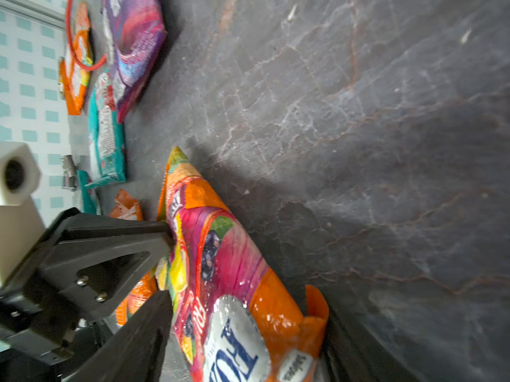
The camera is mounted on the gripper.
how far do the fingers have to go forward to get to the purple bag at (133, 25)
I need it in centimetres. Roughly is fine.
About 17 centimetres
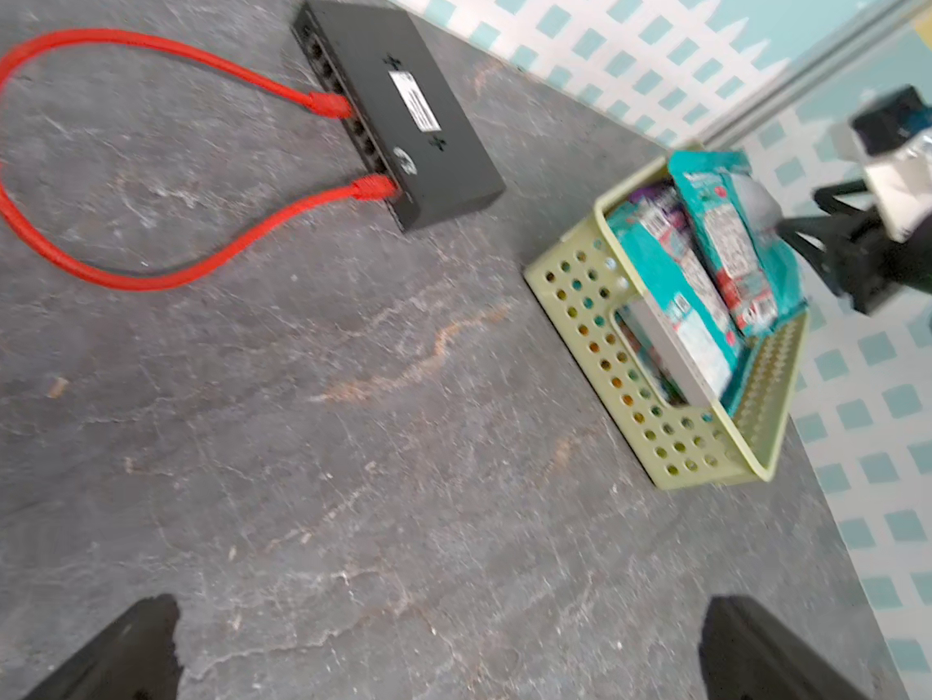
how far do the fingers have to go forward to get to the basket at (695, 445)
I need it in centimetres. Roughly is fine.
About 25 centimetres
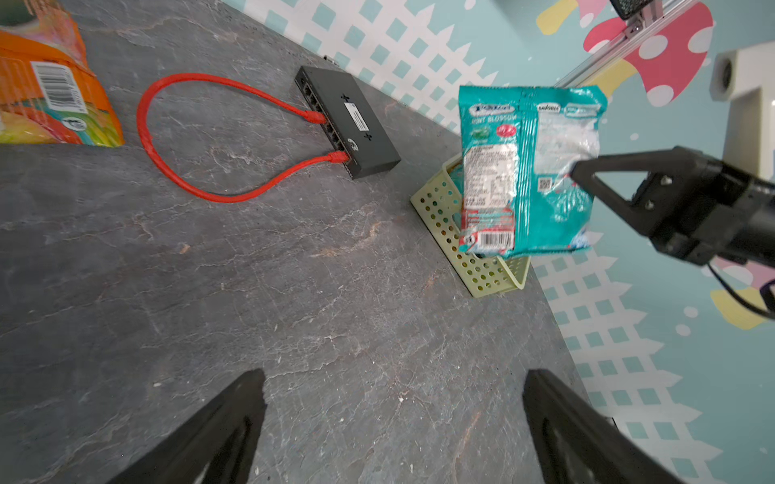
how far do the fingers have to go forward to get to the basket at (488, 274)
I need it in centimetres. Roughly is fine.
About 28 centimetres
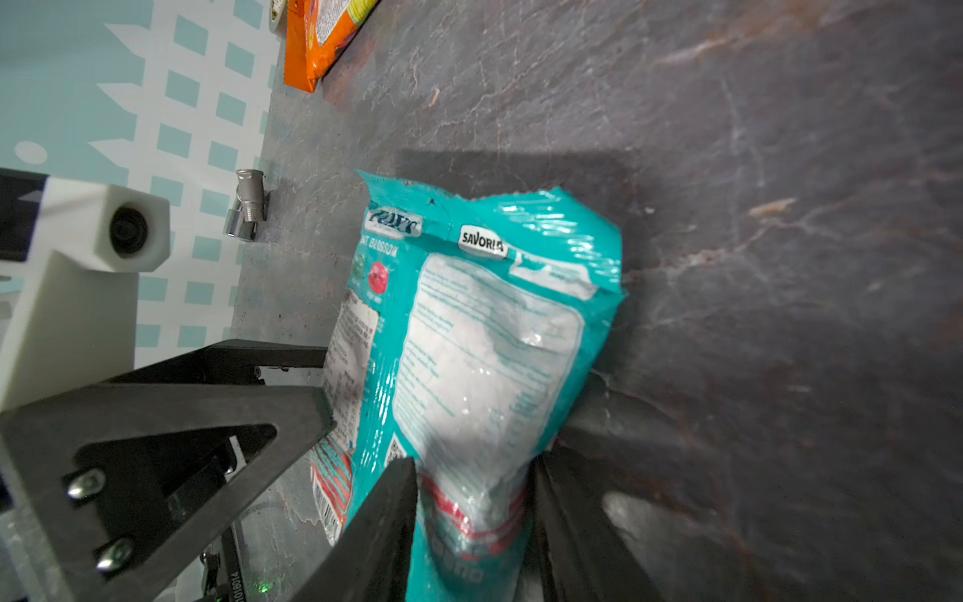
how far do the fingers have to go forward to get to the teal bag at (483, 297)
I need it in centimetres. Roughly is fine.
About 2 centimetres
